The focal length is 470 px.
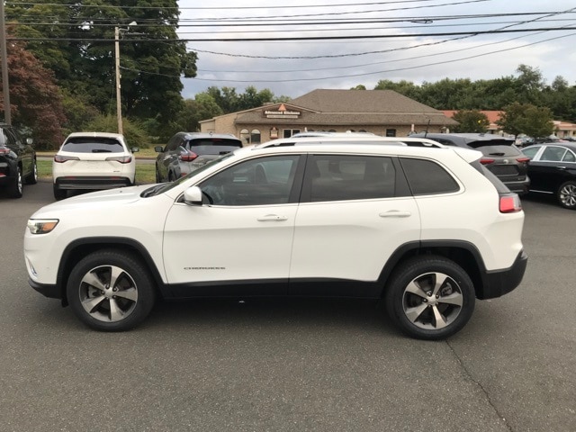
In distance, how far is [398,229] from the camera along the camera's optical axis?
155 inches

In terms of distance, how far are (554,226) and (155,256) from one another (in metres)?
8.43

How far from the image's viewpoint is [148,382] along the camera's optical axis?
3314 millimetres

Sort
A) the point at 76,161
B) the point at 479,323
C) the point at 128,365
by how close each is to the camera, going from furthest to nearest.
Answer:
the point at 76,161, the point at 479,323, the point at 128,365

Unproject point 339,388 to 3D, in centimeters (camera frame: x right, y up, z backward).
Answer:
(36, -119, -327)

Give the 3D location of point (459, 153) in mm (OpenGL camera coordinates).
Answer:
(1510, 551, -4172)

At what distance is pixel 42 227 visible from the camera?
399 centimetres

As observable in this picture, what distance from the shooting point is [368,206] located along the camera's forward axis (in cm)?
396

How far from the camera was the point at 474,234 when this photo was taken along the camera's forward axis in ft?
12.9

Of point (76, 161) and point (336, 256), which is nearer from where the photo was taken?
point (336, 256)

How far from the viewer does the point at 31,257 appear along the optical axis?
13.1ft

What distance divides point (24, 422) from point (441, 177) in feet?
11.5

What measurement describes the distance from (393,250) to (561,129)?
88.5 metres

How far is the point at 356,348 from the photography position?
3875mm

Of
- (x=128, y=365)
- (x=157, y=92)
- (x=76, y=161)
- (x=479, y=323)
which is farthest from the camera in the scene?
(x=157, y=92)

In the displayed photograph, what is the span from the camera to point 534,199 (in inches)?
507

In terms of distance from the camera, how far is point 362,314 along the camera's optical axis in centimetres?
464

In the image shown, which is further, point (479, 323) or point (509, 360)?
point (479, 323)

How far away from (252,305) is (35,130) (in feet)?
102

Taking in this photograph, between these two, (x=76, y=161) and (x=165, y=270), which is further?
(x=76, y=161)

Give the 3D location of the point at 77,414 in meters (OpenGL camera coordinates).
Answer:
(-1.29, -1.22, -2.92)

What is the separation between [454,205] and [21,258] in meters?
5.57

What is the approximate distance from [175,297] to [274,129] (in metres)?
41.4
